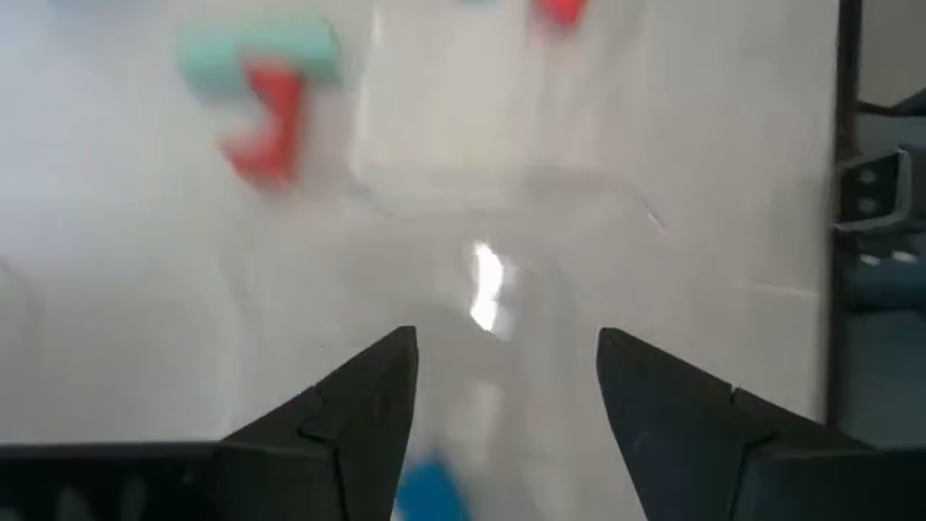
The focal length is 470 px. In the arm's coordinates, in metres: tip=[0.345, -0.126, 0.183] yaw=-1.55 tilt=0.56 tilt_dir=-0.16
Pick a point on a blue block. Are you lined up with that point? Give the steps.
Blue block: at (428, 491)
Spot straight below the gripper: (453, 354)
Offset right in the picture ≈ -0.013 m
Offset up in the picture ≈ -0.071 m
Picture right, in the arm's axes = (cos(yaw), sin(yaw)) = (cos(-1.55), sin(-1.55)) = (0.021, -1.000)
Picture up, in the arm's axes = (-sin(yaw), cos(yaw)) = (1.000, 0.021)
Move = offset right × picture right + offset up × picture up = -0.013 × (0.021, -1.000) + (-0.071) × (1.000, 0.021) = (-0.071, 0.012) m
Target = tip + move = (0.345, -0.126) + (-0.071, 0.012) = (0.274, -0.114) m
Distance to move = √((-0.071)² + 0.012²) = 0.072 m
Lined up (within 0.02 m)? 0.072 ≥ 0.02, so no
